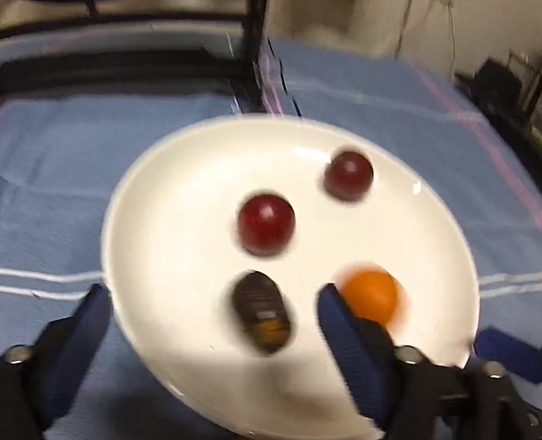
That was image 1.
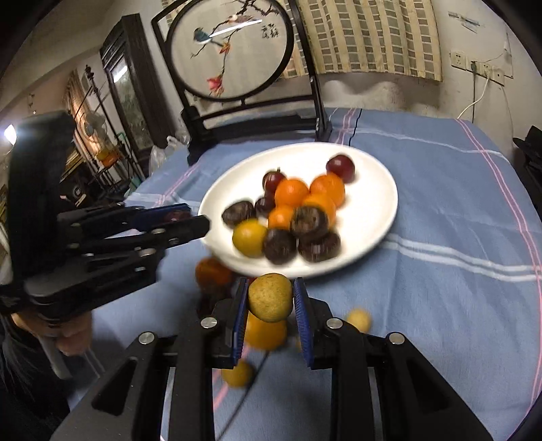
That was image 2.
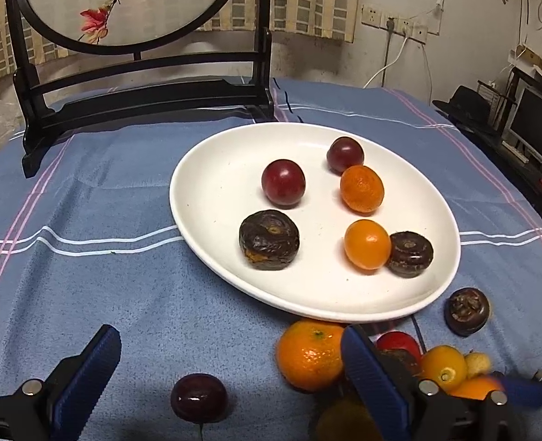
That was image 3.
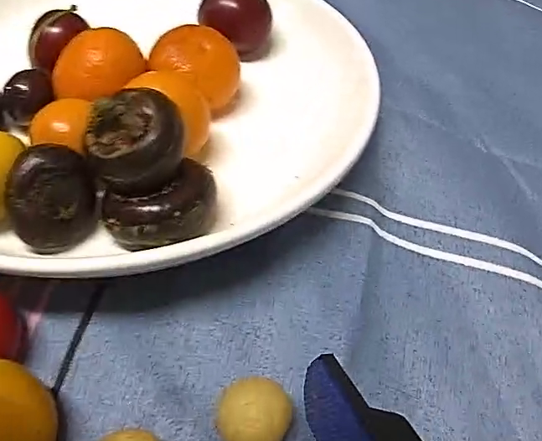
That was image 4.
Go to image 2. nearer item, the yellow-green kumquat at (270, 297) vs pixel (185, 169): the yellow-green kumquat at (270, 297)
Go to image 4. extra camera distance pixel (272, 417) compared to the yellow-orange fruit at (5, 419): 2.4 centimetres
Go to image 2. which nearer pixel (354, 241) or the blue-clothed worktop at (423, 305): the blue-clothed worktop at (423, 305)
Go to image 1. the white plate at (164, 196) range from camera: 21.7 centimetres
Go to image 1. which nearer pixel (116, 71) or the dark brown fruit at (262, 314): the dark brown fruit at (262, 314)
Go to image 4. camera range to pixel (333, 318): 18.2 centimetres
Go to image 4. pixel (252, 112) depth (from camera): 24.7 centimetres
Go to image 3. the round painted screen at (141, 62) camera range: 30.7 centimetres
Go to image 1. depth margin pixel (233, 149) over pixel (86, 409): 13.5 centimetres
